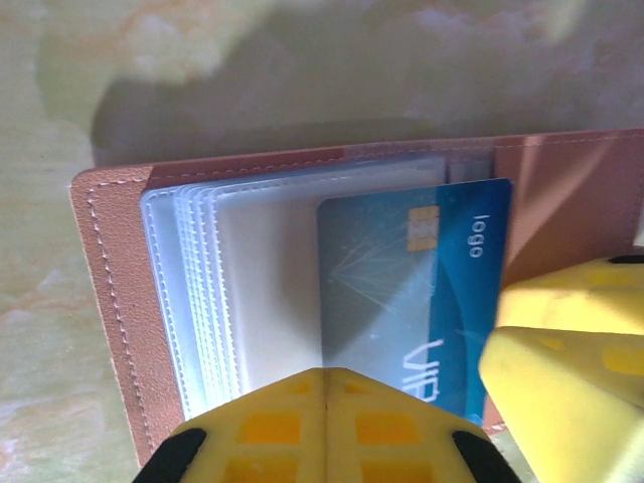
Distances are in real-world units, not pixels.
How far is the spot at (x=612, y=78) to the spot at (x=111, y=192)?
Answer: 147 mm
Report the depth value at the spot at (x=40, y=452).
Answer: 95 mm
Estimate the distance from the camera to the spot at (x=612, y=78).
Answer: 124 mm
How far away from the viewer does the spot at (x=221, y=443) sit?
Answer: 61 mm
Could you estimate how far the spot at (x=622, y=209) is from the camera?
Answer: 126 mm
Does the spot at (x=111, y=192) lie beyond 130 mm of the camera?
Answer: no
the spot at (x=597, y=417) vs the spot at (x=86, y=411), which is further away
Answer: the spot at (x=86, y=411)
